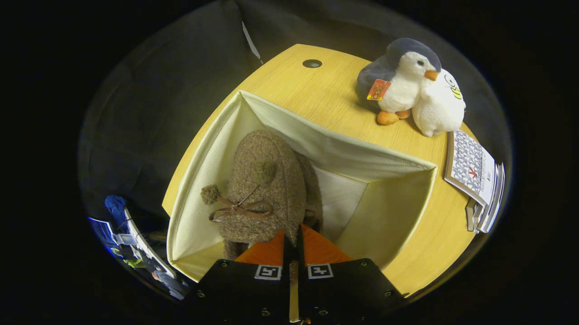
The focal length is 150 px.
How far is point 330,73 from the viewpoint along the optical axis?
0.312 m

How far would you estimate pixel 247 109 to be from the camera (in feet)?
0.471

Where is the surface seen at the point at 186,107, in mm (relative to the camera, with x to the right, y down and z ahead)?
(-488, -320, 487)

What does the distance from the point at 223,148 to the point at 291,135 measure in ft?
0.246

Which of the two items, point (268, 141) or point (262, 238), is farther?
point (268, 141)

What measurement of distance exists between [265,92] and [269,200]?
0.325m

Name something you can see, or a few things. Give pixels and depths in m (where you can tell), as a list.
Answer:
- plush penguin (402,77)
- wooden table (311,90): 0.307 m
- brown fuzzy shoe (265,189): 0.132 m
- open cream storage box (389,212)

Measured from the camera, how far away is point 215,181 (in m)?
0.147

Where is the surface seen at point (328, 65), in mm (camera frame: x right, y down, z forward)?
(100, -344, 320)

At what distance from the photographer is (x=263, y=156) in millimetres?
142

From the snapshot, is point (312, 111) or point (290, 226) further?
point (312, 111)

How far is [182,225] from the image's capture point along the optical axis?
4.95 inches

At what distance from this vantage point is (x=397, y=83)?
16.5cm

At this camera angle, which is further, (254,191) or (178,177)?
(178,177)

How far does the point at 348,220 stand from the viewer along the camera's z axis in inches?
9.21

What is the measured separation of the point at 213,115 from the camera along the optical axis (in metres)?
0.340

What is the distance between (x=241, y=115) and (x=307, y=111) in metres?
0.194

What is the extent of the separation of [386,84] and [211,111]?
0.753m
